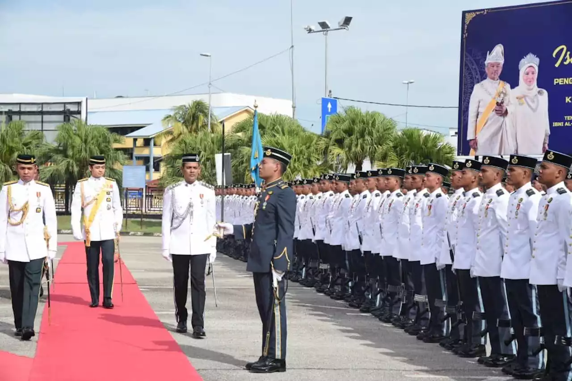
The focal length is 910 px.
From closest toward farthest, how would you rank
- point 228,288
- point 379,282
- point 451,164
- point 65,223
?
1. point 379,282
2. point 228,288
3. point 451,164
4. point 65,223

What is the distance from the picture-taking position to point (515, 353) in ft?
29.9

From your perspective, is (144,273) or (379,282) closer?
(379,282)

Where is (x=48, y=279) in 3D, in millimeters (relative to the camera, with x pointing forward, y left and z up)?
(10703, 2790, -1052)

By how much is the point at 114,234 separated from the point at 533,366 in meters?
6.48

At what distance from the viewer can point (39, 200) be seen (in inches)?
426

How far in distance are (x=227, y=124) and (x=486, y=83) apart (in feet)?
191

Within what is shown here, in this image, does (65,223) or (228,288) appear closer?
(228,288)

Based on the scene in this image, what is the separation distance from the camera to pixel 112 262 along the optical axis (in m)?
12.7

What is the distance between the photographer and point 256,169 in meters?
24.6

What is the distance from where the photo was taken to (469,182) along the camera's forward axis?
10.1 metres

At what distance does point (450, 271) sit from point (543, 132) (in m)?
9.18

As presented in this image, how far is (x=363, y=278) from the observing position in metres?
14.2

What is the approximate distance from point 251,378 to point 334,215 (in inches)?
301

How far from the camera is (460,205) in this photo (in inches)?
401

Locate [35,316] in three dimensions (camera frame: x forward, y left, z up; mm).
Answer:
(11992, 3297, -1668)

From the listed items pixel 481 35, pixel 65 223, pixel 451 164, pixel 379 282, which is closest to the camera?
pixel 379 282

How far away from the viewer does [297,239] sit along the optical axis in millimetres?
18500

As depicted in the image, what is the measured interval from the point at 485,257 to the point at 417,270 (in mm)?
2297

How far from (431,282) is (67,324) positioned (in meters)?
4.43

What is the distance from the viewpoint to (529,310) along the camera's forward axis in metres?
8.50

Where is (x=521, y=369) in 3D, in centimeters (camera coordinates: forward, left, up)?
(849, -220, -167)
